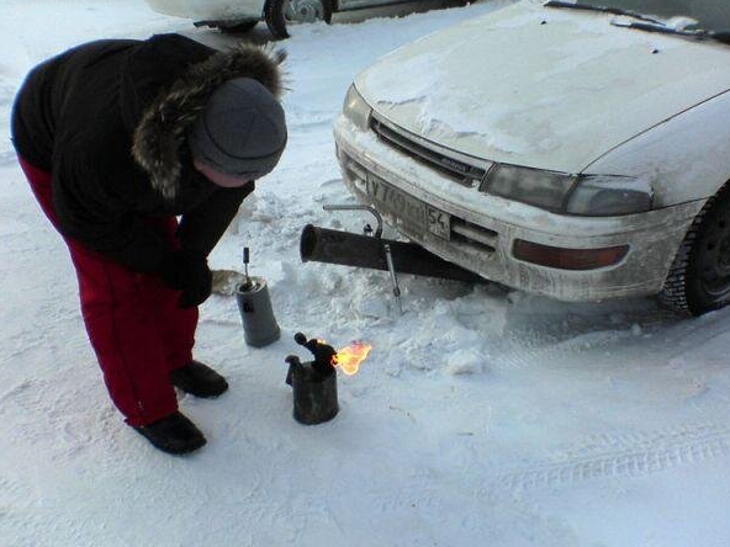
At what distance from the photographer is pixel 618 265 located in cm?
246

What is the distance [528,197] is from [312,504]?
1.33 meters

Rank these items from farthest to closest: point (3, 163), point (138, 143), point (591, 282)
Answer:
point (3, 163) → point (591, 282) → point (138, 143)

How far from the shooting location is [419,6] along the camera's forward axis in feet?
28.1

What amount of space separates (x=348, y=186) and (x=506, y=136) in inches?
38.7

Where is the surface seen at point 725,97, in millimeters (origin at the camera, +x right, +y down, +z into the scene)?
(1378, -671, 2516)

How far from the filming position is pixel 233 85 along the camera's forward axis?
1.71 meters

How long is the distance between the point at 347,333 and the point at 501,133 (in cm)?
105

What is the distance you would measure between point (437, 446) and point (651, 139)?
135cm

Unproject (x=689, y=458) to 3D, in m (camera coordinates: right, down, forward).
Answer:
(1.06, 0.60, 2.15)

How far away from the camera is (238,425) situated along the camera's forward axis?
2.42 meters

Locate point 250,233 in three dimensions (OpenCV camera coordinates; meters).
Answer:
(-0.62, -0.22, 3.61)

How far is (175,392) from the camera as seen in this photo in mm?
2432

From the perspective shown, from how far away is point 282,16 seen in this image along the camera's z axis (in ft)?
23.7

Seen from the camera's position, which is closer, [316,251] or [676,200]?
[676,200]

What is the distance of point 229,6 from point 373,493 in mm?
6157

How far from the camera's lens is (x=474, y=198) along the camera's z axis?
2.57 meters

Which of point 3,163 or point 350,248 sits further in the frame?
point 3,163

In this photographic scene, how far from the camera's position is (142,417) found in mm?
2233

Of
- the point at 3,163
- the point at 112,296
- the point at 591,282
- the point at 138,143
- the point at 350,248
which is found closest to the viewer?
the point at 138,143

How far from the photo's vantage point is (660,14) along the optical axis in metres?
3.20

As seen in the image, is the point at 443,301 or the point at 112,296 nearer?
the point at 112,296

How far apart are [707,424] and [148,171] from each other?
1987 mm
